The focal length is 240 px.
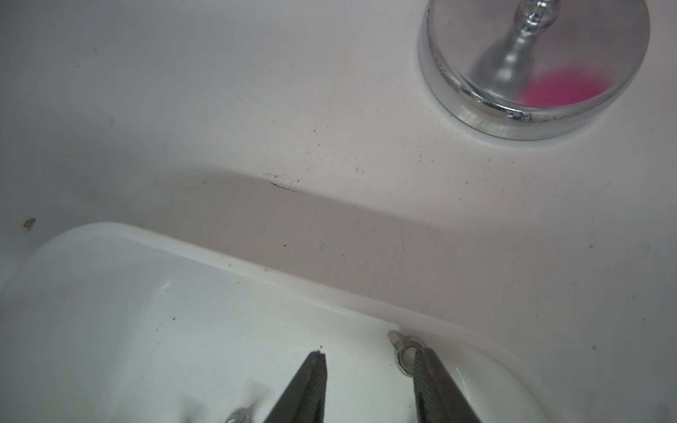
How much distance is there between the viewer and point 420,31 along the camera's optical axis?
185 millimetres

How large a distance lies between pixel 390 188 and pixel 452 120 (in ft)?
0.215

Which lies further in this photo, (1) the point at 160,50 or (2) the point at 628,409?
(1) the point at 160,50

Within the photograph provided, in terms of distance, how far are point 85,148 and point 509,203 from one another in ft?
1.055

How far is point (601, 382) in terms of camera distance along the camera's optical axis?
131 mm

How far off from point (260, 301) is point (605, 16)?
0.879ft

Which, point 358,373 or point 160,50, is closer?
point 358,373

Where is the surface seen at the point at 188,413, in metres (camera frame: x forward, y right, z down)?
(0.143, -0.089, 0.112)

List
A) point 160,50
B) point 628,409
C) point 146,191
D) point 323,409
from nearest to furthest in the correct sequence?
1. point 323,409
2. point 628,409
3. point 146,191
4. point 160,50

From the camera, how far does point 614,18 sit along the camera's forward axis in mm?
144

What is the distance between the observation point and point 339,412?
0.135 meters

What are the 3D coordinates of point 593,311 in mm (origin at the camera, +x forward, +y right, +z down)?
(138, 152, 56)

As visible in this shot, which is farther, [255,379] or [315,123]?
[315,123]

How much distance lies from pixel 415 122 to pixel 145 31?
9.87 inches

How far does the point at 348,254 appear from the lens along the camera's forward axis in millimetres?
159

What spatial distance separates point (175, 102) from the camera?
202mm

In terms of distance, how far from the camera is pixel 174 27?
22.1 cm

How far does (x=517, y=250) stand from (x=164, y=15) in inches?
13.28

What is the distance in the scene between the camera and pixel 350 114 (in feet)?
0.595

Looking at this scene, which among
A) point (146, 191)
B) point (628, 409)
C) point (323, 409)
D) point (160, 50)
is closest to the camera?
point (323, 409)

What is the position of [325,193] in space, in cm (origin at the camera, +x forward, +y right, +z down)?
(16.9, -0.8, -1.1)

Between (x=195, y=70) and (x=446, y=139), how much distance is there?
0.209 meters

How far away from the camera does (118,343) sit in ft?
0.523
